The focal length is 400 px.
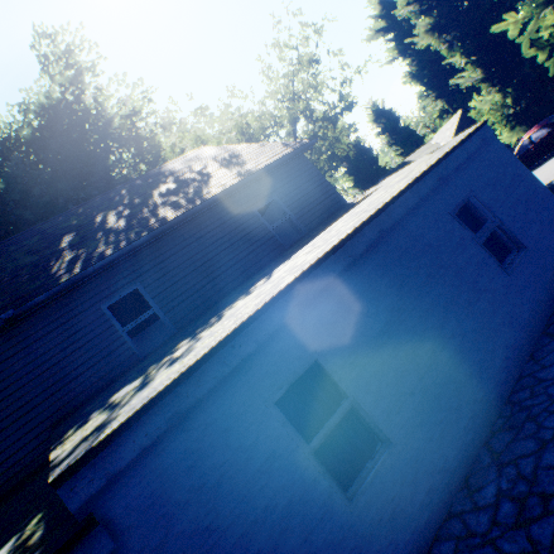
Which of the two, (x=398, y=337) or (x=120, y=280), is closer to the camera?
(x=398, y=337)

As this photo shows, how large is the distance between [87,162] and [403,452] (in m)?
21.5

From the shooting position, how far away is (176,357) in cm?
603

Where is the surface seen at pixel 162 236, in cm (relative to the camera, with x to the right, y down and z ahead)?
(-305, -111, 1067)

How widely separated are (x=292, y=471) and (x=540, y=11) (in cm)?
974

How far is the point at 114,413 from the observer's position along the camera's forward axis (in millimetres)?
5098

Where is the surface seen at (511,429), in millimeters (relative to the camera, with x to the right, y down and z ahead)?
(3187, 2043, 5694)

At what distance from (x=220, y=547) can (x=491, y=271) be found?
6.03 meters

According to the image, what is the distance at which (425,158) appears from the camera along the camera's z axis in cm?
956

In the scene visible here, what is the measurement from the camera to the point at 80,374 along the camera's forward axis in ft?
29.4

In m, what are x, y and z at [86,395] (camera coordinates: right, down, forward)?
(-4.06, 2.48, 8.88)

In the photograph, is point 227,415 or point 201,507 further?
point 227,415

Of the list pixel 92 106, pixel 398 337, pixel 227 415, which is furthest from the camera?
pixel 92 106

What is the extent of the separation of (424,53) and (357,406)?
5302 centimetres

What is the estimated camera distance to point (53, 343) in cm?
900

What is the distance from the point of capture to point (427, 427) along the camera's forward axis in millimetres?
5696

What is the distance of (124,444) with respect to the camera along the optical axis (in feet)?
14.2

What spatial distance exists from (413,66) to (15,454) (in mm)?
54947

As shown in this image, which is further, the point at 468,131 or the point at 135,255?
the point at 135,255

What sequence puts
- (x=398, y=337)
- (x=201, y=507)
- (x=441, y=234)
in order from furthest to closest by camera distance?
(x=441, y=234) > (x=398, y=337) > (x=201, y=507)

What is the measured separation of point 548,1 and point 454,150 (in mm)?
3480

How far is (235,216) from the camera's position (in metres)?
11.8

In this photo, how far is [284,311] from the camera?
5.53 metres
